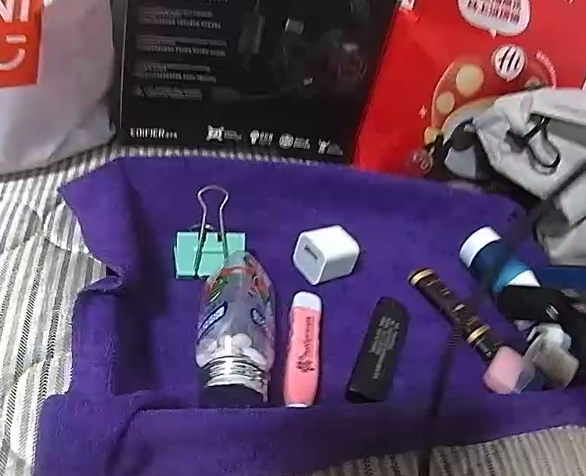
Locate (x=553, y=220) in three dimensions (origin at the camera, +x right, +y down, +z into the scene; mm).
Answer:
(242, -31, 403)

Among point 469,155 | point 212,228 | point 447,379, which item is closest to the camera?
point 447,379

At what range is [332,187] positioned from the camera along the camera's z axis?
363 mm

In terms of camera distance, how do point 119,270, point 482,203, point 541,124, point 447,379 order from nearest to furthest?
point 119,270 → point 447,379 → point 541,124 → point 482,203

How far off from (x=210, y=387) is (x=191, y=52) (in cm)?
27.6

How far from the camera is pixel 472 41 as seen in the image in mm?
377

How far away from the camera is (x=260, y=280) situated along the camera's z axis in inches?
9.69

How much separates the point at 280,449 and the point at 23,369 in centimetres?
13.6

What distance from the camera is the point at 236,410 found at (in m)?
0.180

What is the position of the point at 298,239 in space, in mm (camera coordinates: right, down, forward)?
(4, 1, 336)

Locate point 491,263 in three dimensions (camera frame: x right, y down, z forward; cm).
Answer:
(14.8, 1.1, 33.7)

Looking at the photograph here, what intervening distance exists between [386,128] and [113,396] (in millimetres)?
345

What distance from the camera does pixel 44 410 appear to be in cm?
14.8

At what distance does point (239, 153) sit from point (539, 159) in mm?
259

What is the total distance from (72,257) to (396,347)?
205 mm

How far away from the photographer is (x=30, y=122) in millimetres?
302

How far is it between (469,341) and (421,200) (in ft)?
0.441

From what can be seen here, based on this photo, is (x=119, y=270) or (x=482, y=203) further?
(x=482, y=203)

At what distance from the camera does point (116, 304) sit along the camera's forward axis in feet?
0.685

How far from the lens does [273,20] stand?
360mm

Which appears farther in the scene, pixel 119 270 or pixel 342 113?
pixel 342 113

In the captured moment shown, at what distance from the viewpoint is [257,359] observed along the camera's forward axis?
20.9cm
